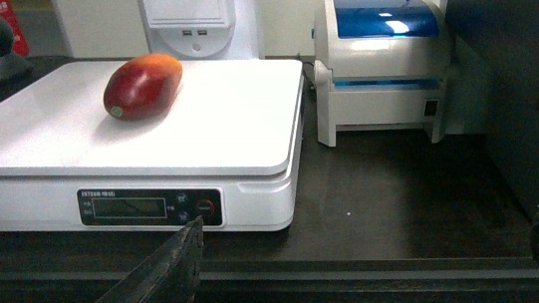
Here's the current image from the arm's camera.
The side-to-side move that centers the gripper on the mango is 193 mm to the left.
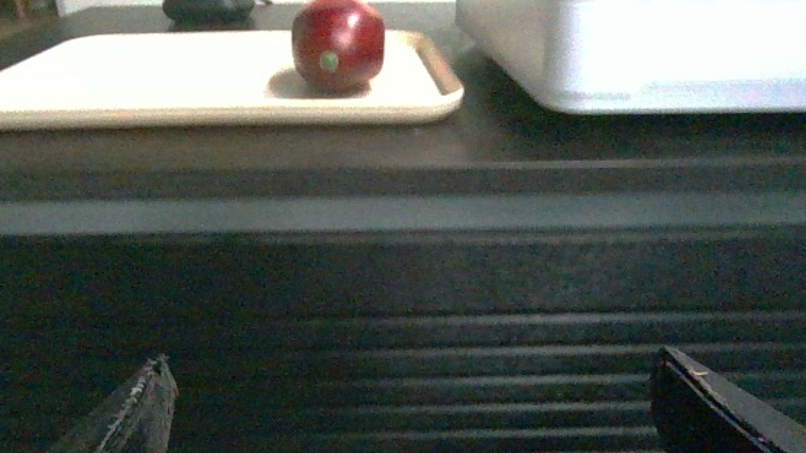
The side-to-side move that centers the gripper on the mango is 18 mm to the left.
